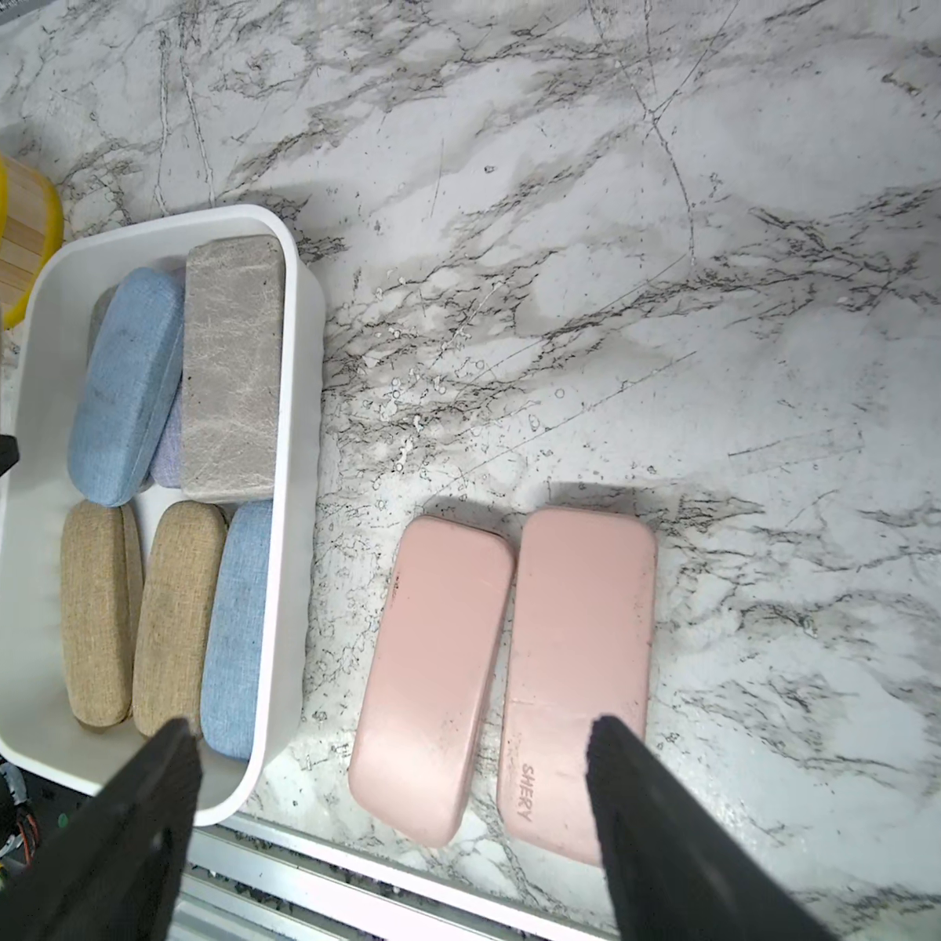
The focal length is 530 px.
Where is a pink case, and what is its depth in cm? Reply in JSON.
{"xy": [450, 579], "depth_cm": 30.8}
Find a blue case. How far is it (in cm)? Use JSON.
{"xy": [137, 347], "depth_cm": 35.9}
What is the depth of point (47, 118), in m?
0.573
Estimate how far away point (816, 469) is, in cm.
27.2
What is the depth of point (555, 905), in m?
0.292
